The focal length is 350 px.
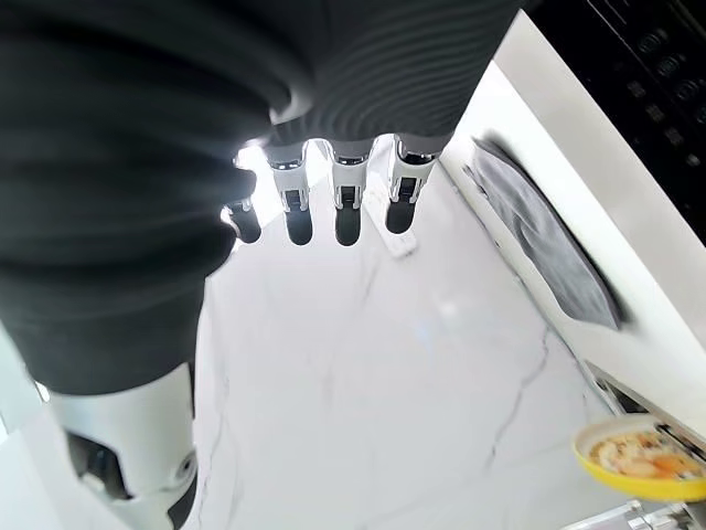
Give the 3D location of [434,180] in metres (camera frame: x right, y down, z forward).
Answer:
(0.231, -0.240, 0.811)

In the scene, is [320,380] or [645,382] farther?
[320,380]

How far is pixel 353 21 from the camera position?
0.061 m

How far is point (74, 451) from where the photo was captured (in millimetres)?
69

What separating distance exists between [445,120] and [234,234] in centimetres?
6.4

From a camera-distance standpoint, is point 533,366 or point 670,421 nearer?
point 670,421

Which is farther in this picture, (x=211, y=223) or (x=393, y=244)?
(x=393, y=244)

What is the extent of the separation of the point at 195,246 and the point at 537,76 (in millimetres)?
344

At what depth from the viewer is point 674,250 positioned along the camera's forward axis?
0.261 meters

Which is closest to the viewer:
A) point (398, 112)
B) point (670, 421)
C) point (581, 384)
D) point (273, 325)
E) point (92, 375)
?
point (92, 375)

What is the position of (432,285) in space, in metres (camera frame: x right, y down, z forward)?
(0.235, 0.005, 0.833)

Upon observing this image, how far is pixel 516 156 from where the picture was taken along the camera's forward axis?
0.385m

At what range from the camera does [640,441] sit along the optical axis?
0.468m

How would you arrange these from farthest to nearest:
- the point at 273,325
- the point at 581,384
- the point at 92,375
the point at 273,325 → the point at 581,384 → the point at 92,375

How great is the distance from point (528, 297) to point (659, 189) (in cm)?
54.2

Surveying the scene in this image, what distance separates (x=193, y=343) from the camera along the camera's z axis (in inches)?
2.70

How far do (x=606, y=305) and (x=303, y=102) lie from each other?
43.2 cm

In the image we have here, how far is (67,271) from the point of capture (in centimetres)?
5.4

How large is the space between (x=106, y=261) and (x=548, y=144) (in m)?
0.358

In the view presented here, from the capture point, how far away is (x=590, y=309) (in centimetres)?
42.5

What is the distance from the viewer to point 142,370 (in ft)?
0.202

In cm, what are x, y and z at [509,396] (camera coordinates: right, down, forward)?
(39.3, 25.7, 78.7)

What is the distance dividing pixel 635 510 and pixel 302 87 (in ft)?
2.923
